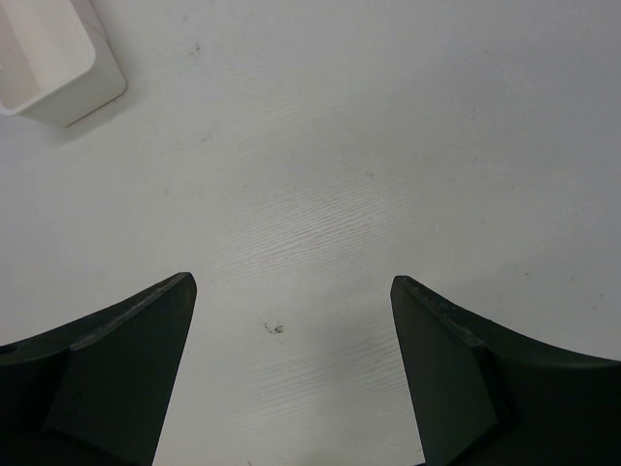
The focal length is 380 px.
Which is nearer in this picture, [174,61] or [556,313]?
[556,313]

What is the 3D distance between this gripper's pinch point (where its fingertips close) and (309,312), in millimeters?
182

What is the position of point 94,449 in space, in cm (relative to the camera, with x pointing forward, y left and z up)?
(8.1, 4.6, -4.6)

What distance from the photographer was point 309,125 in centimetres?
33.8

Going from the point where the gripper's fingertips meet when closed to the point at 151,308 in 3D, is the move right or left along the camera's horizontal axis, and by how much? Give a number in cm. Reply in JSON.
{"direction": "left", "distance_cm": 3.9}

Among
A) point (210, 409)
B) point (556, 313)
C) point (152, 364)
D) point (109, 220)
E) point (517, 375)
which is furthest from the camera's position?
point (109, 220)

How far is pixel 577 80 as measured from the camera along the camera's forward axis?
1.023 feet

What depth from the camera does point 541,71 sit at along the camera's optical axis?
12.44 inches

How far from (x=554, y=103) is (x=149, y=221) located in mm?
367

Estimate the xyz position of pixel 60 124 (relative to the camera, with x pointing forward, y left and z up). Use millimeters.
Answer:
(357, 235, 109)

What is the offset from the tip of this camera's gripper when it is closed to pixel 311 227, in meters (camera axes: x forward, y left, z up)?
(0.181, -0.010, 0.027)

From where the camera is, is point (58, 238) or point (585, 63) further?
point (58, 238)

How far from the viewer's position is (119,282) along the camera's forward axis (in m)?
0.349

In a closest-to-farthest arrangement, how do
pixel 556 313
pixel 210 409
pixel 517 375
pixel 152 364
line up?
pixel 517 375 < pixel 152 364 < pixel 556 313 < pixel 210 409

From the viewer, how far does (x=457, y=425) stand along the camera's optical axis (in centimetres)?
8.8

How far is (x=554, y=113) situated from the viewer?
0.312 metres

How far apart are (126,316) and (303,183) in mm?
251

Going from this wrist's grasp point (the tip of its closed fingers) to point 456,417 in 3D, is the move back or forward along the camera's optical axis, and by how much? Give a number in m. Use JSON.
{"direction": "back", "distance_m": 0.061}

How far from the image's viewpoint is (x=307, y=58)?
0.344 metres

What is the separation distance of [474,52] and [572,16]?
8.4 cm

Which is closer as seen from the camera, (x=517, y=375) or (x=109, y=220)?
(x=517, y=375)

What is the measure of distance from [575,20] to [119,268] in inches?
17.86

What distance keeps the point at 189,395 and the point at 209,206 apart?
16.9 centimetres

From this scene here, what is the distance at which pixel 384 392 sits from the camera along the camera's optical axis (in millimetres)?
312

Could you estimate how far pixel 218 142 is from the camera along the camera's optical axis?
0.348m

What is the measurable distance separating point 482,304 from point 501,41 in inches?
8.87

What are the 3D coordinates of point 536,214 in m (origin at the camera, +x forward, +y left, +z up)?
(0.308, -0.187, 0.021)
